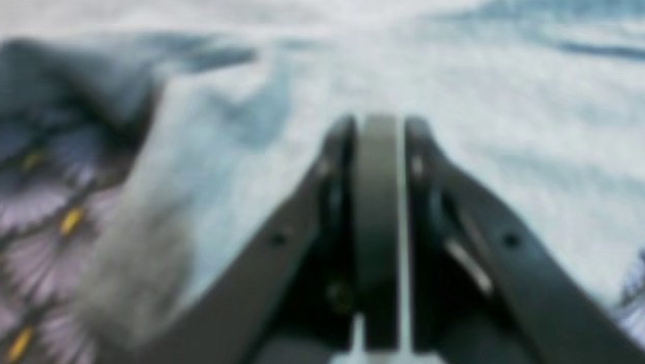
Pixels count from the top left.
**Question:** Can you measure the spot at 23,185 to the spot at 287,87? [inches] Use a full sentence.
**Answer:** As the crow flies, the spot at 23,185 to the spot at 287,87 is 3.9 inches.

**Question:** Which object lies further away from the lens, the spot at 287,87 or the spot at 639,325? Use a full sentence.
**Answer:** Ranking the spot at 287,87 and the spot at 639,325 by depth, the farther comes out as the spot at 287,87.

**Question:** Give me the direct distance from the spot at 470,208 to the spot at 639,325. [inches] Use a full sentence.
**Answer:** distance from the spot at 470,208 to the spot at 639,325 is roughly 4.8 inches

